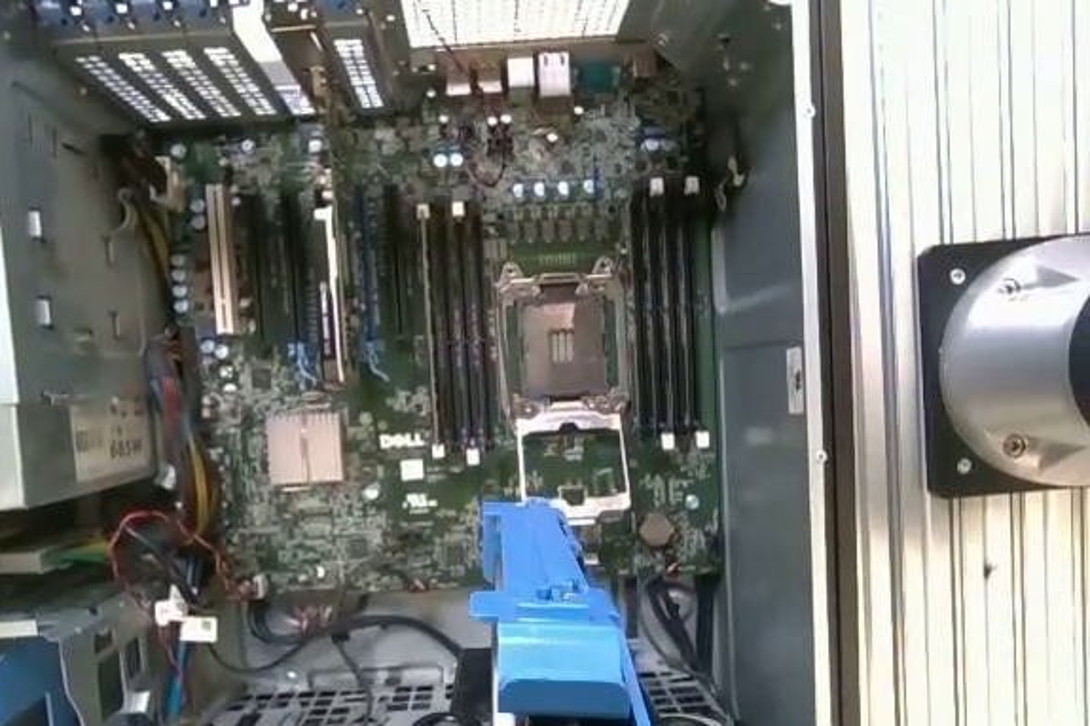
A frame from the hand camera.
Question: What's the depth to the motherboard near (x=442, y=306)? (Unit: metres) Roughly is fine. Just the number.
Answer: 0.45

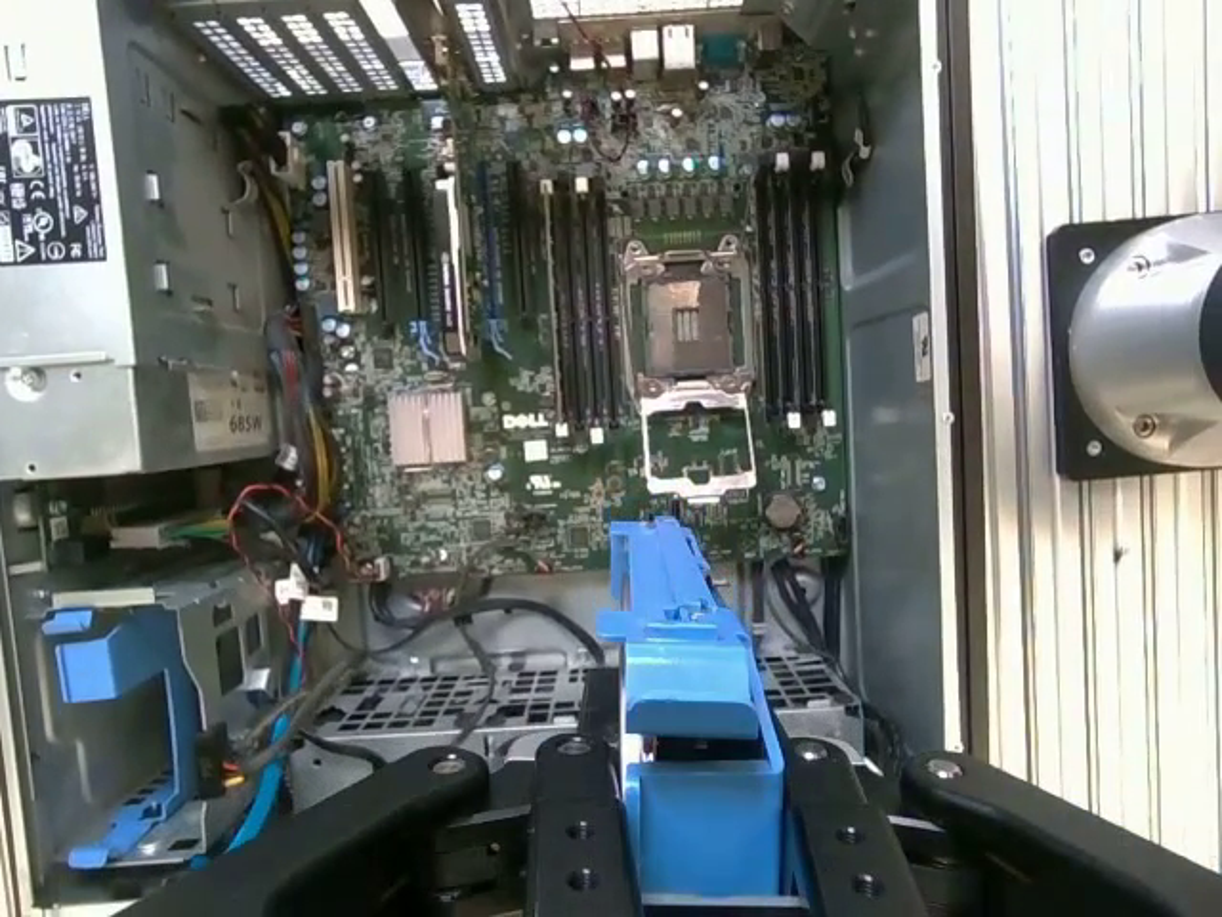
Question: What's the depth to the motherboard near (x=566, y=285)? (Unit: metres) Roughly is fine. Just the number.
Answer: 0.45

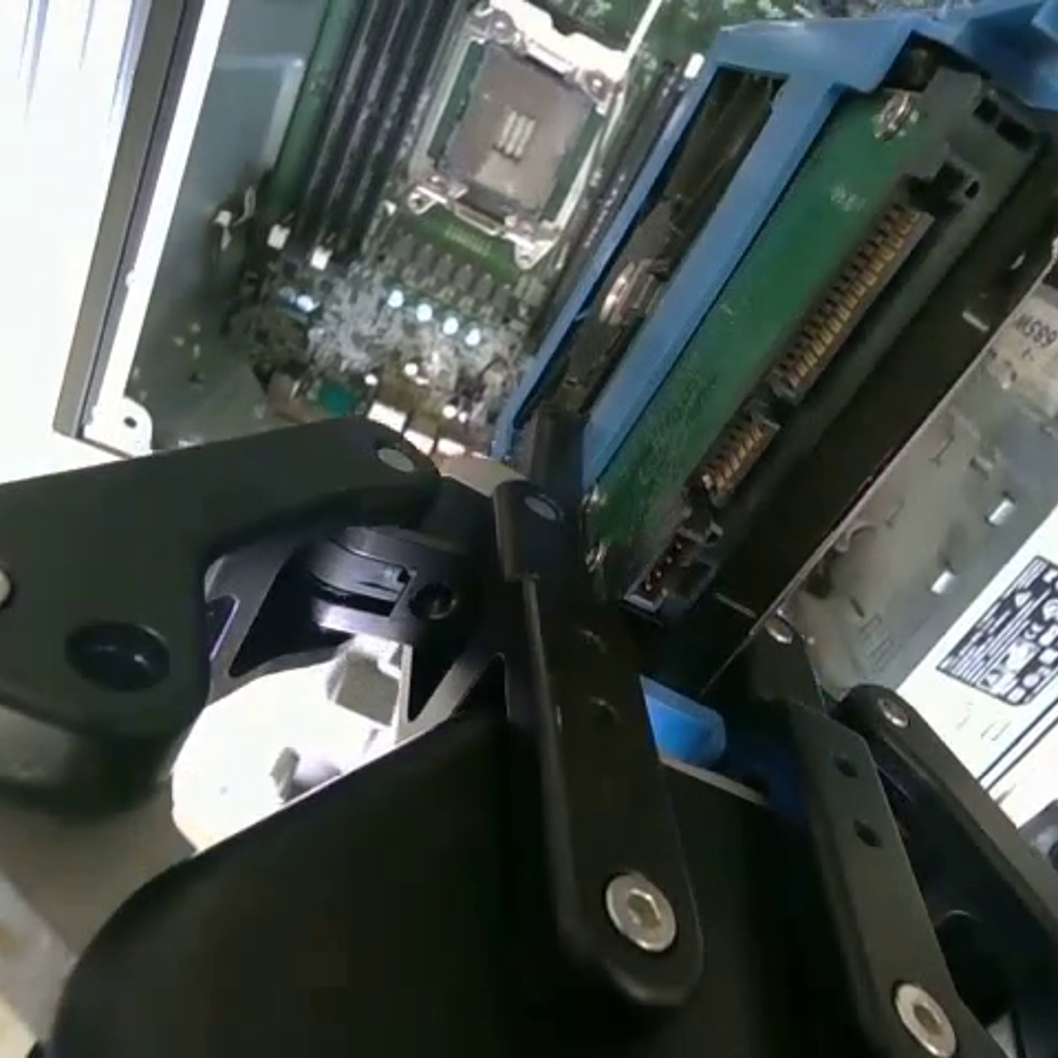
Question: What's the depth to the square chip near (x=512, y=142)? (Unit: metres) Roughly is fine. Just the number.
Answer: 0.40

